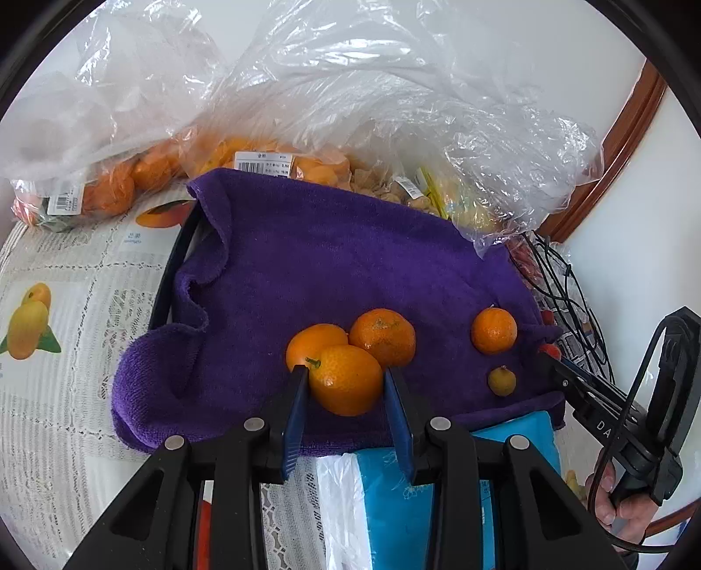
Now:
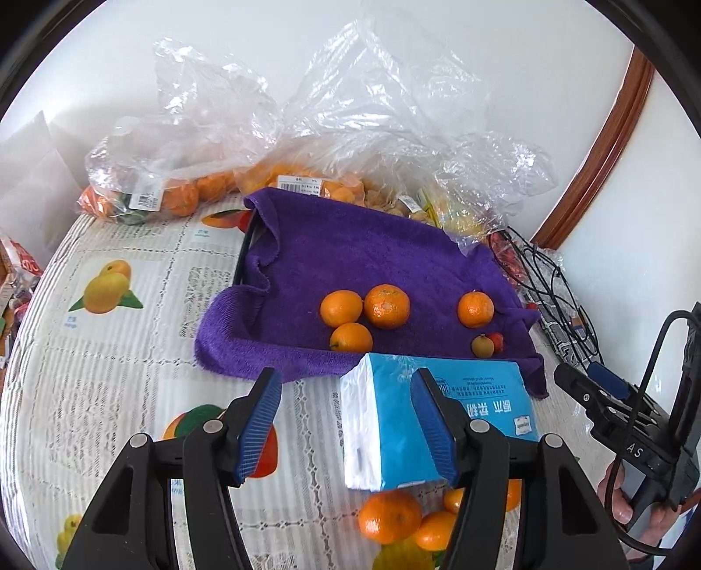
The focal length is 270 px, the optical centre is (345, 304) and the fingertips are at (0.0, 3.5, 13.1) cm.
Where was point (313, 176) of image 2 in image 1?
[281, 150]
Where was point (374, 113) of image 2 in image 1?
[369, 38]
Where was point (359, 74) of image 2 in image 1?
out of view
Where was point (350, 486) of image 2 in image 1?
out of view
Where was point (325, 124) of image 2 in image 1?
[286, 62]
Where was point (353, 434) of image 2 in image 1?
[336, 543]
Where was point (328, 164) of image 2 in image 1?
[300, 134]
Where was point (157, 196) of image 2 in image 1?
[77, 194]
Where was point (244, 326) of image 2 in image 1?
[170, 392]
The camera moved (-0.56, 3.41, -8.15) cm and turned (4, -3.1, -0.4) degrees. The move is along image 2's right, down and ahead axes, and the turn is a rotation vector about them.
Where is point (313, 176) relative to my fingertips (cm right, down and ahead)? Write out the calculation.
In image 1: (281, 150)
Lens distortion: too large to triangulate
Depth by eye ≈ 30.0 cm
Right of the camera ≈ -3.9 cm
Down from the camera ≈ -15.6 cm
Offset = (right, down, depth) - fingertips = (-3.9, -15.6, 30.0) - (0.0, 3.5, 13.1) = (-3.9, -19.1, 16.9) cm
Would closing now pinch that exact spot? no
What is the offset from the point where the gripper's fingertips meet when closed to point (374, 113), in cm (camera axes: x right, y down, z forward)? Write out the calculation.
In image 1: (369, 38)
Lens distortion: too large to triangulate
Depth by eye ≈ 15.4 cm
Right of the camera ≈ 2.0 cm
Down from the camera ≈ -13.5 cm
Offset = (right, down, depth) - fingertips = (2.0, -13.5, 15.4) - (0.0, 3.5, 13.1) = (2.0, -17.0, 2.3) cm
Would closing now pinch that exact spot? no
